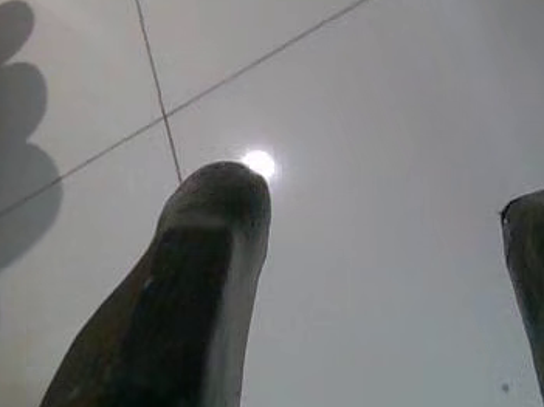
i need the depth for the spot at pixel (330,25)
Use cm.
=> 88.0cm
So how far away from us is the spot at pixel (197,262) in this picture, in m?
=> 0.072m
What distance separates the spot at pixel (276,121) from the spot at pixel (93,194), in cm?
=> 31.1cm
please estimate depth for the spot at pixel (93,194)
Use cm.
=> 98.3cm
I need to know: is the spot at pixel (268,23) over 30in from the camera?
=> yes
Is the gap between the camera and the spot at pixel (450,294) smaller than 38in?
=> yes
